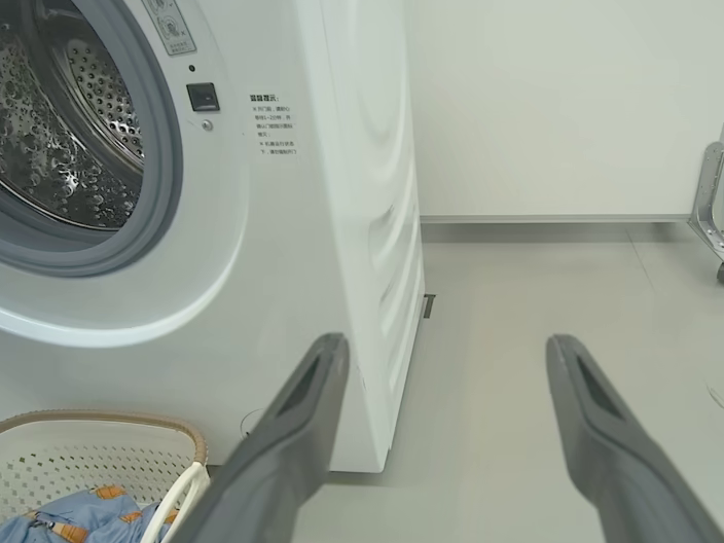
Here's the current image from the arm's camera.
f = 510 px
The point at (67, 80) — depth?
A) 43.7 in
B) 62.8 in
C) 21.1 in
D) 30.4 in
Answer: D
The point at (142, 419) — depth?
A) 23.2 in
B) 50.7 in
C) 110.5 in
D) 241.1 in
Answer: A
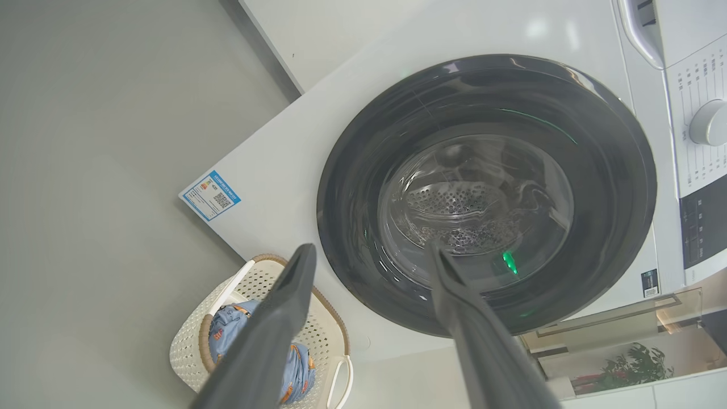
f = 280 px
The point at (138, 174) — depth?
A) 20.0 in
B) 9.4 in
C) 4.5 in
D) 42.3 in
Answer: A
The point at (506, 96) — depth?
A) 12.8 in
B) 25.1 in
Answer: A
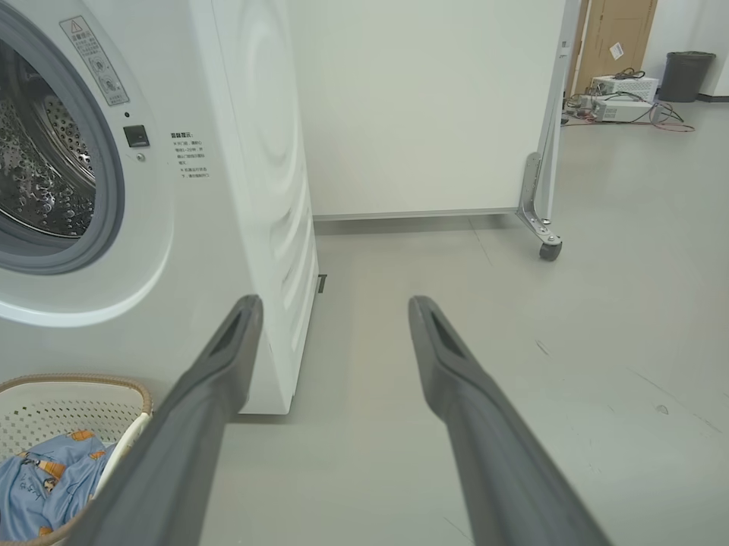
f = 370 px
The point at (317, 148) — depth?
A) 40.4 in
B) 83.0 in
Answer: A
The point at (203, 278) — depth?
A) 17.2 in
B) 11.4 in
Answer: A
